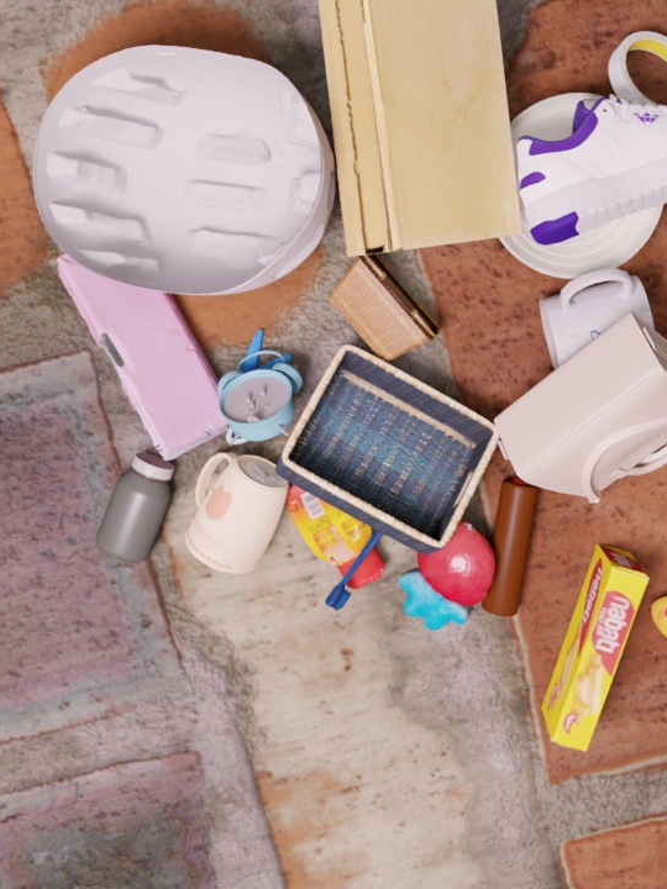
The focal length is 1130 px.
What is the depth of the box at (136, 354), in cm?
114.7
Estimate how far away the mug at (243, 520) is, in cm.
117.9
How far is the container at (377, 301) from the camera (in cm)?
115.2
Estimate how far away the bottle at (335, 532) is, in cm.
120.1
